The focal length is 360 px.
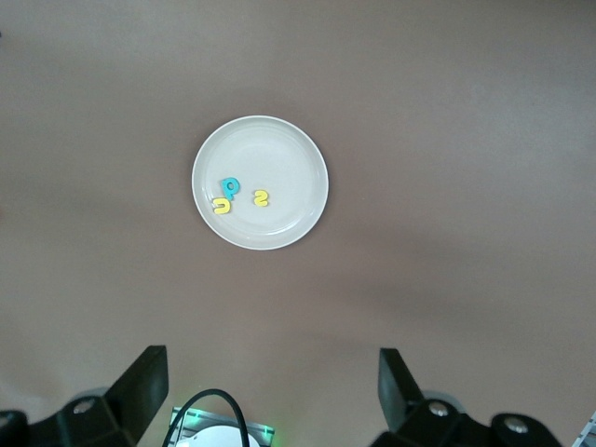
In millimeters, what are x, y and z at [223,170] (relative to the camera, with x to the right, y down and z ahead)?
(-114, -81, 541)

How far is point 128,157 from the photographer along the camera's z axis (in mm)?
539

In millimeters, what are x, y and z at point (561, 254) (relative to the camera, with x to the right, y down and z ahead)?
(429, 49, 587)

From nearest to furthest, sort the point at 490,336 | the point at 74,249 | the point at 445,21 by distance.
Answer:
1. the point at 445,21
2. the point at 74,249
3. the point at 490,336

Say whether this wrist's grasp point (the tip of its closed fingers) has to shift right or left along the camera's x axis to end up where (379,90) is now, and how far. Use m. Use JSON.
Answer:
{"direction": "right", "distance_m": 0.124}

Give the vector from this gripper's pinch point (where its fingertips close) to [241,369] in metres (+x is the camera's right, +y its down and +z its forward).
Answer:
(-0.096, 0.202, 0.488)

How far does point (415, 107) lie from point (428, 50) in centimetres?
7.7

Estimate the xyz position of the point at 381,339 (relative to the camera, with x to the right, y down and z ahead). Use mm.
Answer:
(143, 201, 632)

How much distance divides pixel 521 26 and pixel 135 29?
0.528 metres

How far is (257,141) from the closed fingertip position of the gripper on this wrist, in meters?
0.410

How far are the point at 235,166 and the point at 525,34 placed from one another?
0.447 metres

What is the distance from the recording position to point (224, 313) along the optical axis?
61.8 cm

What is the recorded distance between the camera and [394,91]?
513 mm

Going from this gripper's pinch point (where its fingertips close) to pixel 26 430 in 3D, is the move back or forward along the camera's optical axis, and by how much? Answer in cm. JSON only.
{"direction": "back", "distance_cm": 6.2}

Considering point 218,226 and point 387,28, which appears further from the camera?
point 218,226

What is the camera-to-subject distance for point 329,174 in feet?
1.799

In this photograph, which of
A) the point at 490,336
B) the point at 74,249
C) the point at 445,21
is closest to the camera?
the point at 445,21

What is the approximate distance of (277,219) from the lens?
22.20 inches

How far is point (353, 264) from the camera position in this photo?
23.25 inches

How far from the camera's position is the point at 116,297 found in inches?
23.99

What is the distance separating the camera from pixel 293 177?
0.544 metres

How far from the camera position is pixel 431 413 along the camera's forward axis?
0.334ft

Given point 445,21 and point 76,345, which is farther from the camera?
point 76,345

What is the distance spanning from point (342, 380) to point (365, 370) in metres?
0.047

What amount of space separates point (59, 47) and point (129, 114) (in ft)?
0.407

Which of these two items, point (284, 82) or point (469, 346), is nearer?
point (284, 82)

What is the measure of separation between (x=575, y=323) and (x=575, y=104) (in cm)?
37.3
